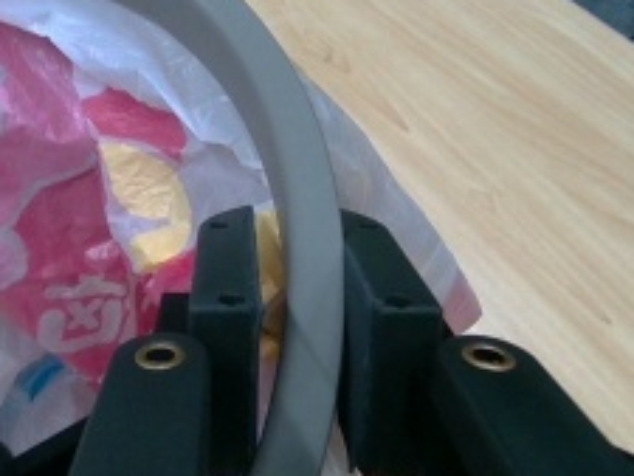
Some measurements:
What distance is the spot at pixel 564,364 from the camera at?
Around 358 mm.

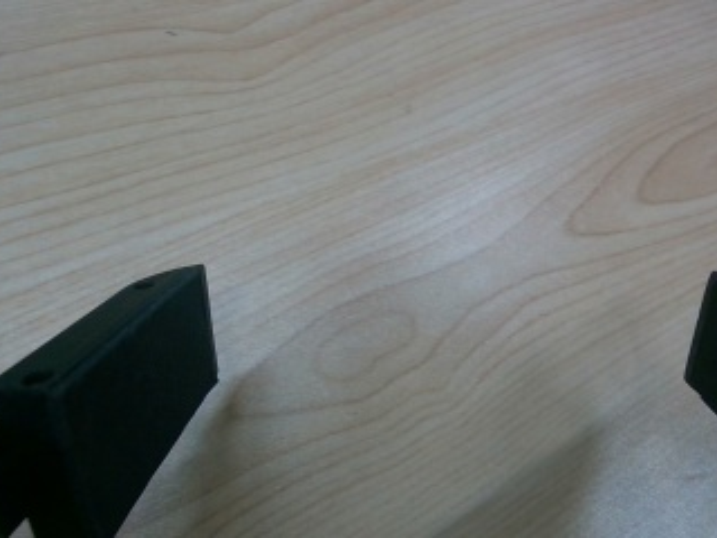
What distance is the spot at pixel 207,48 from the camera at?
Around 162 mm.

